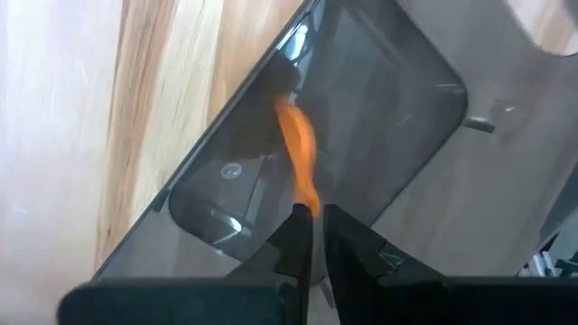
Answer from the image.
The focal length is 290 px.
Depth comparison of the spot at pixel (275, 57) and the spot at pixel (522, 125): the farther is the spot at pixel (522, 125).
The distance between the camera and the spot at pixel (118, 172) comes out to 15.5 cm.
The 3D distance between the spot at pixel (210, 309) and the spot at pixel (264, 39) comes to 14.0 cm.
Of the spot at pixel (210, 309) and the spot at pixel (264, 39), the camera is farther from the spot at pixel (264, 39).
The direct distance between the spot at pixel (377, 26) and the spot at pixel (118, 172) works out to 16.0 cm.
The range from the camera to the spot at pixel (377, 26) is 15.9 cm.
